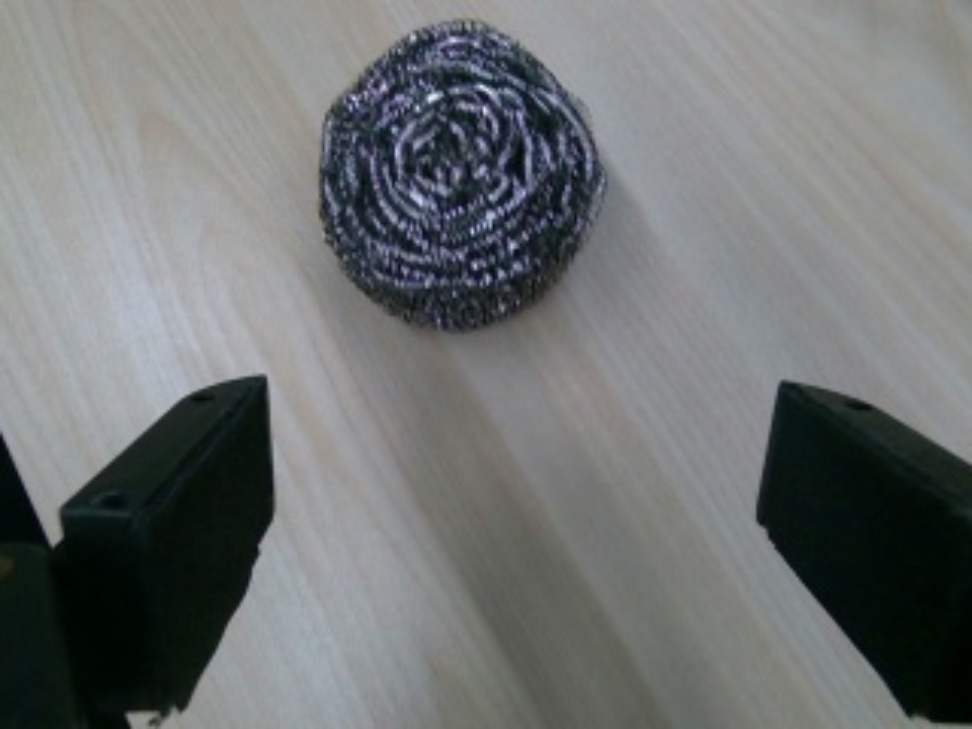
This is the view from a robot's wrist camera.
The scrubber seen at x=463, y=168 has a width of 56 mm.
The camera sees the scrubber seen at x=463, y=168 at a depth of 124 mm.
